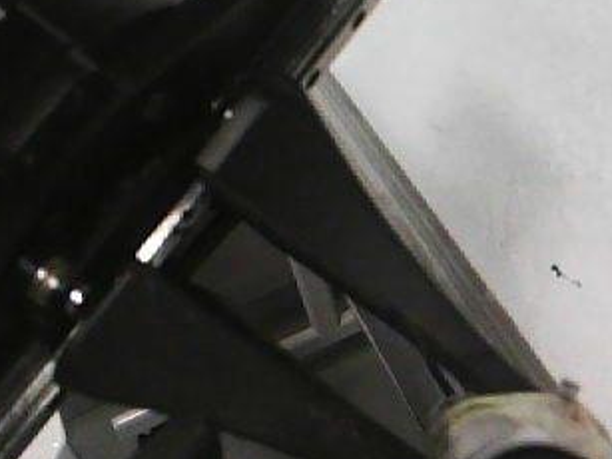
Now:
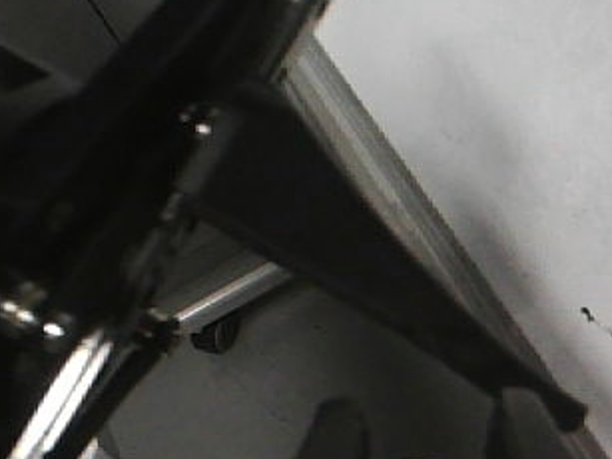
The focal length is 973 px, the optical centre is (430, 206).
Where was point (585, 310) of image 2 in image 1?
[554, 267]
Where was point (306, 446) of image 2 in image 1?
on the gripper
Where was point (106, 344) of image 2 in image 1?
moved
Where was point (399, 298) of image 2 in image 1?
moved
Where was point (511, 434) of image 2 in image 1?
on the gripper
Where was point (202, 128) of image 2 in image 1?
moved
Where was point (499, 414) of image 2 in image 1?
on the gripper
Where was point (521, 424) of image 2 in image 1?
on the gripper
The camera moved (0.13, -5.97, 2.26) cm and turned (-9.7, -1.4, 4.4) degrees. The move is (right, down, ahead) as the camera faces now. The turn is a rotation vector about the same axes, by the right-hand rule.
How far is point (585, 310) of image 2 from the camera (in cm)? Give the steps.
Match in image 1: (554, 267)
Lens distortion: small
Corrected for the turn = (554, 267) rotated by (9.7, 1.4, -4.4) degrees = (577, 91)
Shift in y = 91 - 310 = -219 px
Pixels from centre = 91 - 206 = -115 px
Depth = (focal length * move down - pixels from centre * move ahead) / shift = (973 * (-5.97) - (-115) * 2.26) / (-219) = (-5808.81 - (-259.9)) / (-219) = -5548.91 / (-219) = 25.3 cm
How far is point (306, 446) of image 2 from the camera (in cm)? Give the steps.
Match in image 1: it moves with the camera, so can't triangulate
Estimated depth ~ 9.8 cm
